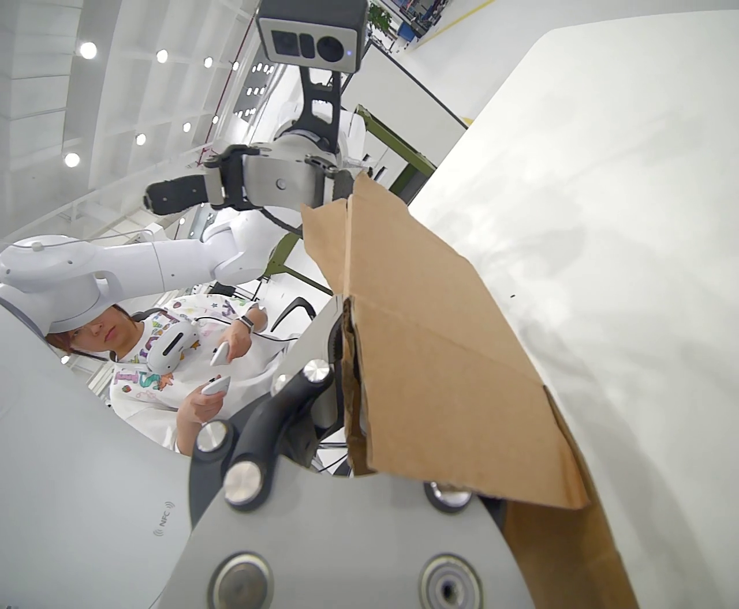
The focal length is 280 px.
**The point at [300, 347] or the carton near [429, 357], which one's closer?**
The carton near [429, 357]

